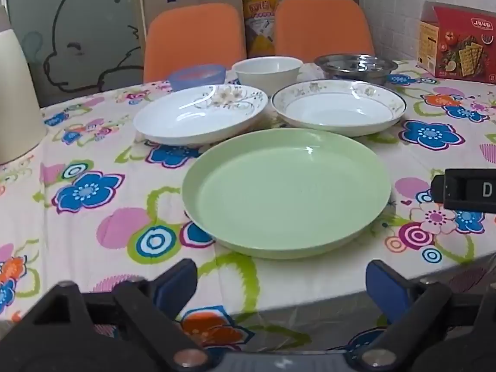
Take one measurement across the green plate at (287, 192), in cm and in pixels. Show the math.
Actual size ≈ 17.3 cm
Opposite edges: (181, 193), (390, 193)
Size in the image = 390 − 181 = 209 px
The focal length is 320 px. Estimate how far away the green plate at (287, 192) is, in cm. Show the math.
Distance from the camera = focal length × actual size / size in the image = 320 × 17.3 / 209 = 26.5 cm
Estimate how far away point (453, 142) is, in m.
0.36
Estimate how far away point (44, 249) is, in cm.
22.4
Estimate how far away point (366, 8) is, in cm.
133.0
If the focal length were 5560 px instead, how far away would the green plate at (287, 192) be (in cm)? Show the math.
Distance from the camera = focal length × actual size / size in the image = 5560 × 17.3 / 209 = 460.2 cm
